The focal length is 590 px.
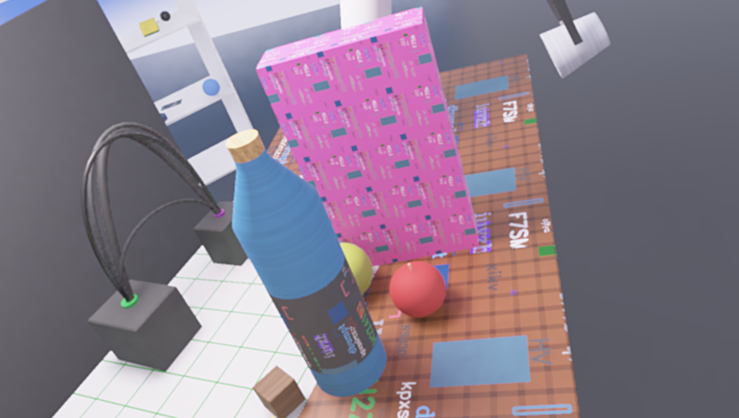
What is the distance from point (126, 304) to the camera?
0.770 metres

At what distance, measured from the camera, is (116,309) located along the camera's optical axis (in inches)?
30.62

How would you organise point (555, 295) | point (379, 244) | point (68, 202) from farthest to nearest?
point (68, 202) → point (379, 244) → point (555, 295)

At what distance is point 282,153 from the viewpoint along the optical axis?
3.939 ft

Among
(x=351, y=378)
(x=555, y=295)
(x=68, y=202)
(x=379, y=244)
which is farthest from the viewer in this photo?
(x=68, y=202)

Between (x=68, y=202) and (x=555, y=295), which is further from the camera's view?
(x=68, y=202)

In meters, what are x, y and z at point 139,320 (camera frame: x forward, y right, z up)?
(0.742, -0.290, -0.140)

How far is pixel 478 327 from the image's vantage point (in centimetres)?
67.8

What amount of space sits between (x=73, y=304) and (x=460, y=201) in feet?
2.668

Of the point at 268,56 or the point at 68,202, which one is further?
the point at 68,202

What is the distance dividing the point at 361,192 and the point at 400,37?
20.7cm

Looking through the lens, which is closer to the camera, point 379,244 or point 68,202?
point 379,244

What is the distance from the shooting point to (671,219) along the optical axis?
1832mm

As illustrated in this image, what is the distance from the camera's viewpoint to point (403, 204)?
2.480 feet

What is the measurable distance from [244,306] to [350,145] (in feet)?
0.966

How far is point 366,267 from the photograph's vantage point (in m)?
0.752

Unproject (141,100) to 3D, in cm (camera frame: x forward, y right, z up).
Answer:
(142.1, -55.1, 26.2)

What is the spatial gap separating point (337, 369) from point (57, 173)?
809mm

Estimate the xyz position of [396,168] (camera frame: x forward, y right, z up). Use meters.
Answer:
(0.724, 0.033, 0.050)

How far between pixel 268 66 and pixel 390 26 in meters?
0.143

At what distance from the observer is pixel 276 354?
74.0cm

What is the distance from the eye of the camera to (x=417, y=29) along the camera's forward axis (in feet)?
2.040

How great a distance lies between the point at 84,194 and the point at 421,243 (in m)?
0.420
